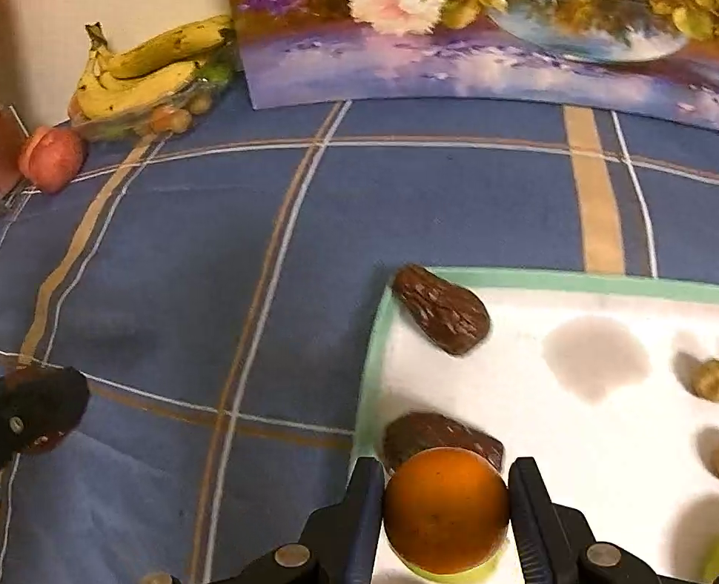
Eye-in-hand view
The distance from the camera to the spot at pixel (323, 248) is 297 millimeters.
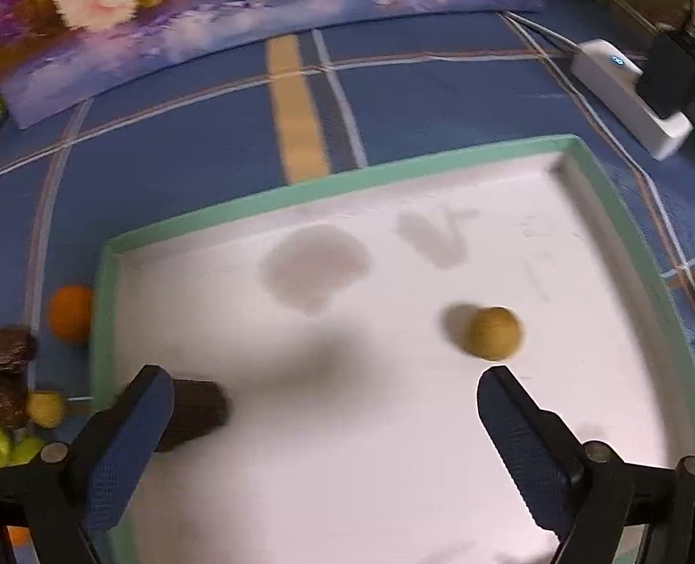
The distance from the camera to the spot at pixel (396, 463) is 168 millimeters.
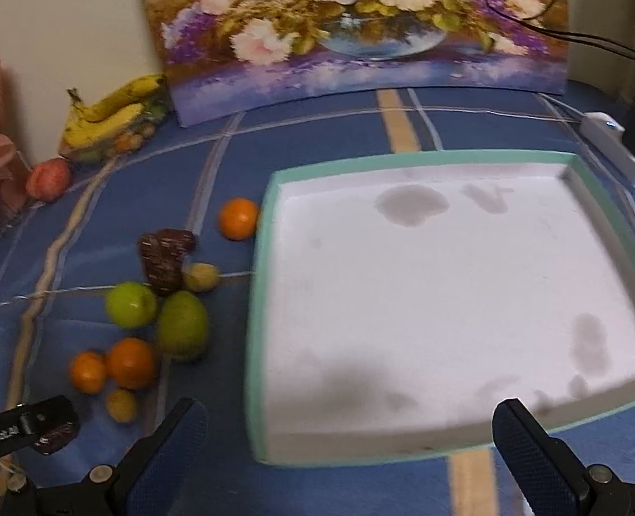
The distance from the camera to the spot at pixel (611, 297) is 187 millimeters.
